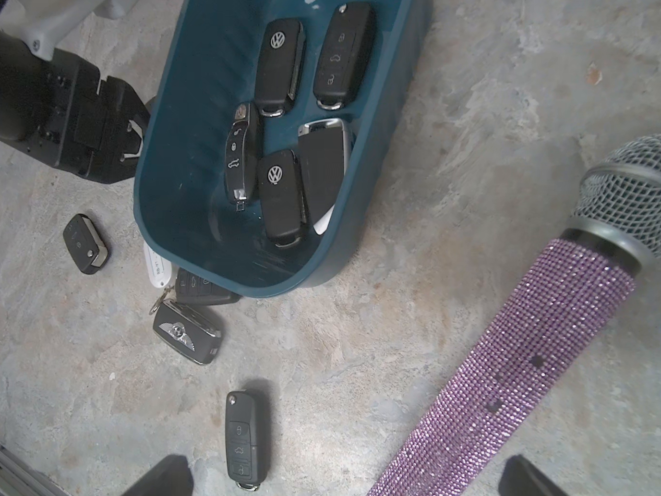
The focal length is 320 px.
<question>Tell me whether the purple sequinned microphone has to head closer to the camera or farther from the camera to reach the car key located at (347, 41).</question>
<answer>farther</answer>
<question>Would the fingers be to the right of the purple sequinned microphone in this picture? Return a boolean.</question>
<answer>false</answer>
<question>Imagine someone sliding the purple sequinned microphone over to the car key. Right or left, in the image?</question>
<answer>left</answer>
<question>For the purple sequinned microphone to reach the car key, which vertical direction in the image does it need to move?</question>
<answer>up</answer>
